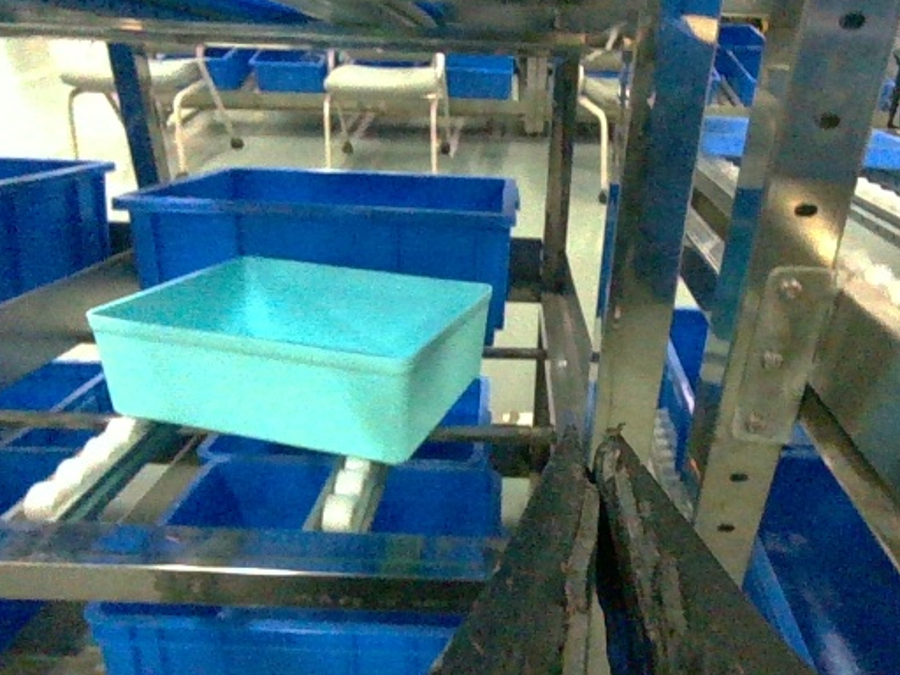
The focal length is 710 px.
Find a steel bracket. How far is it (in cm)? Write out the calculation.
Position in the image: (797, 303)
Opposite edges: (750, 343), (810, 362)
Apparent size = sqrt((810 - 750)**2 + (362 - 343)**2) = 63 px
Physical size ~ 3.9 cm
Depth = focal length * physical size / apparent size = 710 * 3.9 / 63 = 44.0 cm
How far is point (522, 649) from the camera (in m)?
0.06
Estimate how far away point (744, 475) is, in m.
0.47
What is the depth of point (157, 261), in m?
0.89
